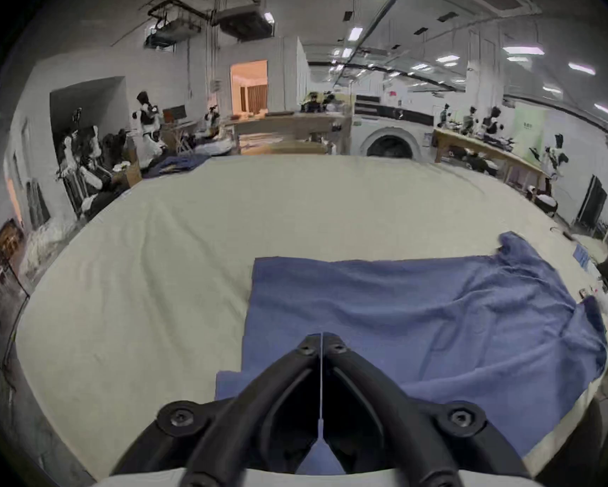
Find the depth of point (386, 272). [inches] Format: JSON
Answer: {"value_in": 9.7}
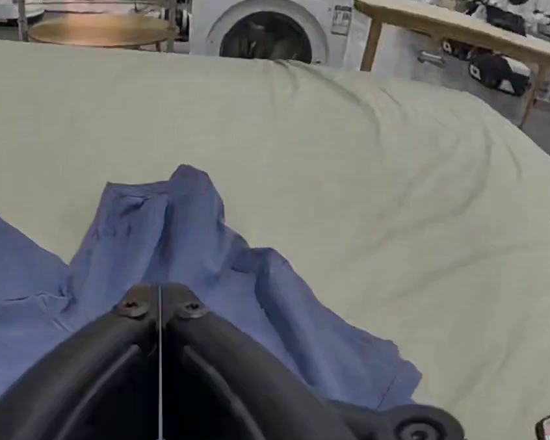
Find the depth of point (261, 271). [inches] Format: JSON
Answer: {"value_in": 12.3}
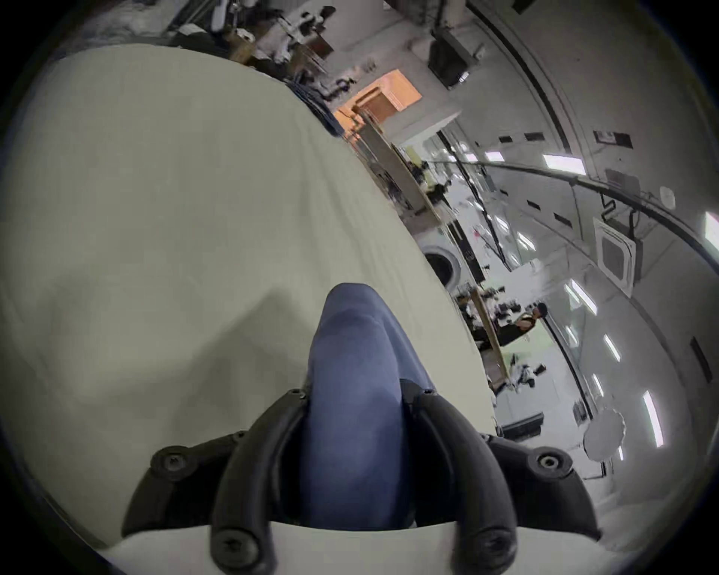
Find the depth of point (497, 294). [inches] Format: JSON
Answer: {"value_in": 198.0}
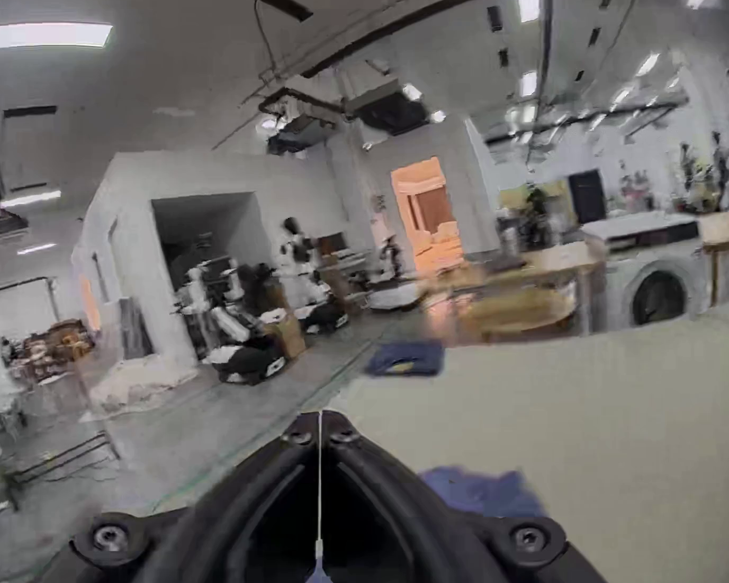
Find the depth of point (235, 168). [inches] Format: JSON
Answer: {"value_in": 177.8}
